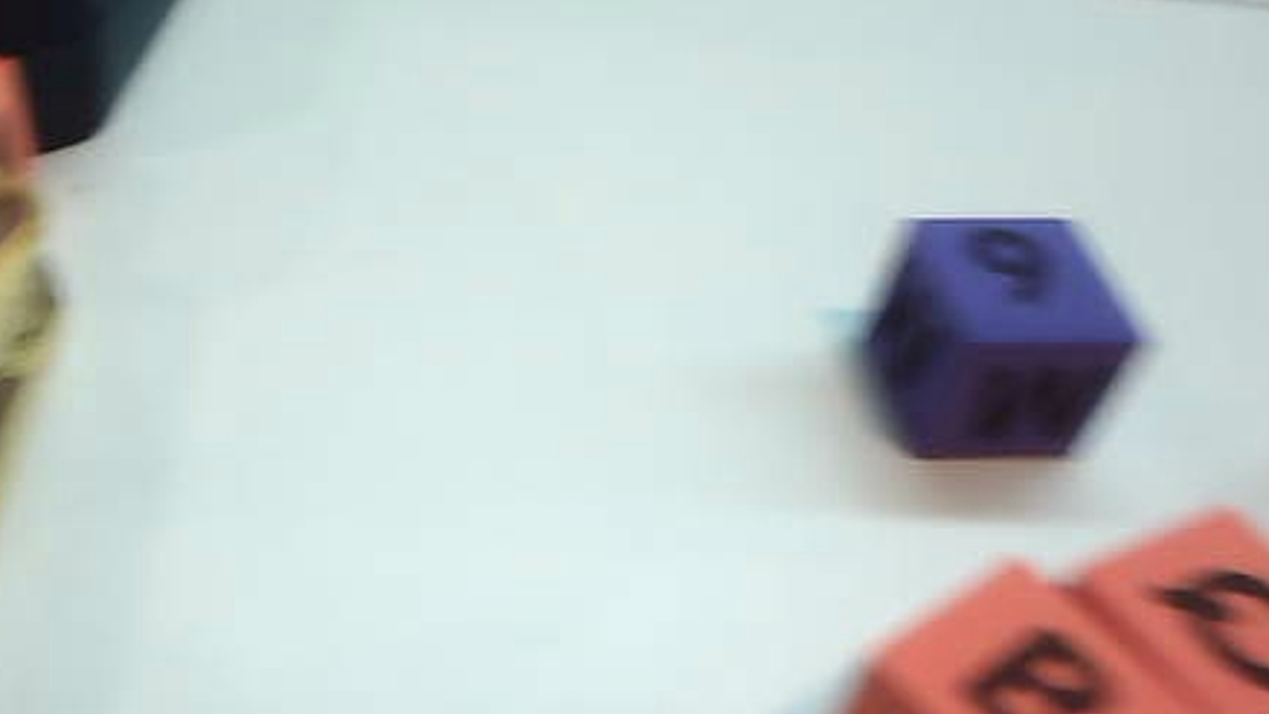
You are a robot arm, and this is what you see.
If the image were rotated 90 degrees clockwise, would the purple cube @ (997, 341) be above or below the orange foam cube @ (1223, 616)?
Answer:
Above.
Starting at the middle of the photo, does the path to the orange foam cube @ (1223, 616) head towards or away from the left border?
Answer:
Away from.
